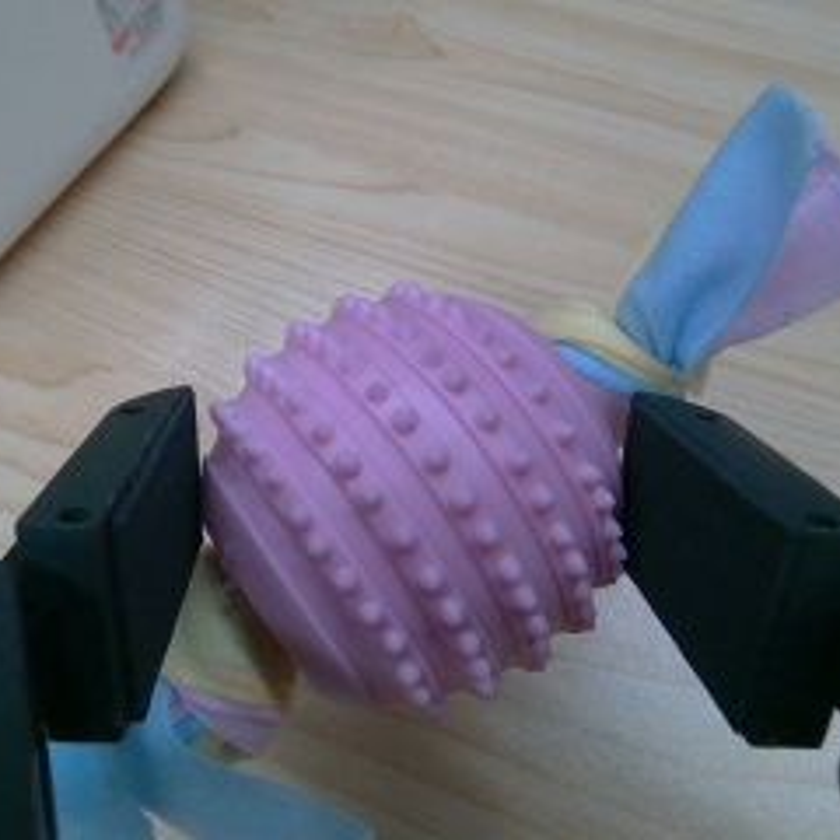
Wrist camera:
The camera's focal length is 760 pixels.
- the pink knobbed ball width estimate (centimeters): 5
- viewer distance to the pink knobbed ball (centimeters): 8
